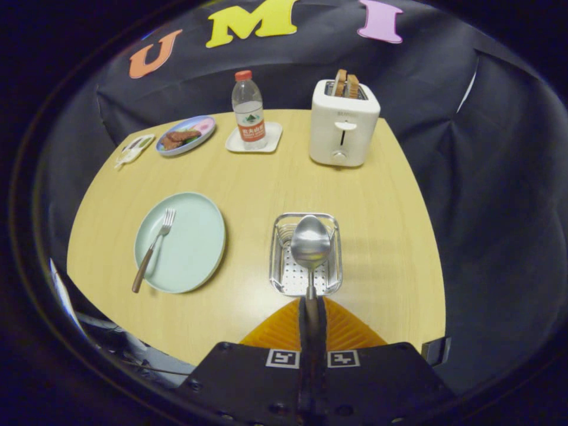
<question>is the white toaster at x=344, y=125 further away than 20 cm from cam
Yes or no?</question>
<answer>yes</answer>
<question>Is the surface at x=435, y=124 further back in the scene than the surface at x=242, y=89? Yes or no?</question>
<answer>yes</answer>
<question>Say the depth of the surface at x=319, y=157. In centimetres, please. Leave out the unit.</question>
<answer>37.8</answer>
<question>Give me the range from the camera to the small tray at x=271, y=138. In centimetres, please. Leave out the unit.</question>
<answer>45.8</answer>
<question>What's the distance to the surface at x=289, y=139 from the camera position in centimetres? Leave out the unit.</question>
<answer>46.5</answer>
<question>For the surface at x=182, y=159 and the surface at x=155, y=236, how much farther from the camera is the first in centimetres? Leave out the unit.</question>
<answer>13.8</answer>
<question>Can you tell how far the surface at x=178, y=157 is from the camera in centimetres? Leave out the unit.</question>
<answer>46.8</answer>
